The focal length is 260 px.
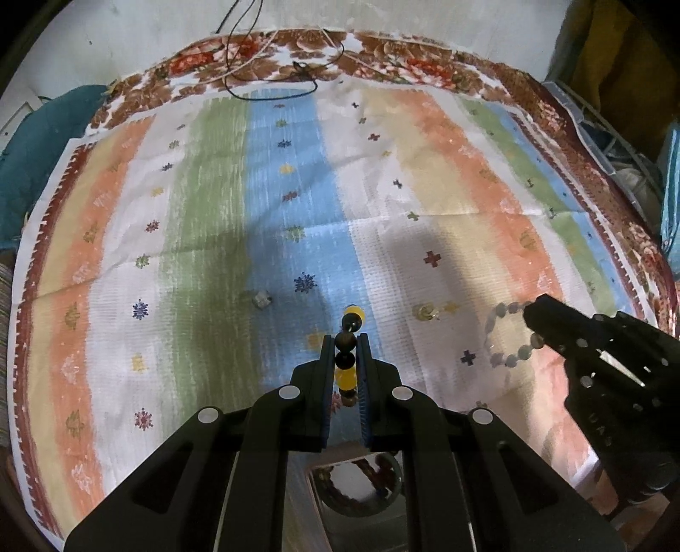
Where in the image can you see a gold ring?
(425, 312)

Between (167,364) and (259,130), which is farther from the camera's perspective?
(259,130)

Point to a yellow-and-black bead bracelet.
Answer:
(345, 359)

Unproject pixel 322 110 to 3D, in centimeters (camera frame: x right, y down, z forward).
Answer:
(-4.0, -30.2, 39.5)

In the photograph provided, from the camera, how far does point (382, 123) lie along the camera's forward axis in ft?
1.30

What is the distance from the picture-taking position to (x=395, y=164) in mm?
346

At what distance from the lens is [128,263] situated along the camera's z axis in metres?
0.23

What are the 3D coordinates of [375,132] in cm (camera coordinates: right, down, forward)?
(5.0, -24.2, 37.9)

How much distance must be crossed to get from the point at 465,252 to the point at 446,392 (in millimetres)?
166

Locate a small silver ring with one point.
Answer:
[261,299]

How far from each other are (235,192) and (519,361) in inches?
15.72

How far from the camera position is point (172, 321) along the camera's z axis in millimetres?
218

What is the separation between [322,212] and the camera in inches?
11.57

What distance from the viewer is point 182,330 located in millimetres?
216

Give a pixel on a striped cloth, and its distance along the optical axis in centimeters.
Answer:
(212, 204), 28.6 centimeters

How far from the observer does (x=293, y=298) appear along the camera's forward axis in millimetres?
250

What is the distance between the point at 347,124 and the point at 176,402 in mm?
451

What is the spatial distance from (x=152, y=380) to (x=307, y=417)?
21.7cm

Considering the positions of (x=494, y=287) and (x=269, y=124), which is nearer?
(x=494, y=287)

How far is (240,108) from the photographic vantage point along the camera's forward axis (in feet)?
1.26

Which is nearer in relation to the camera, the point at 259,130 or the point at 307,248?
the point at 307,248
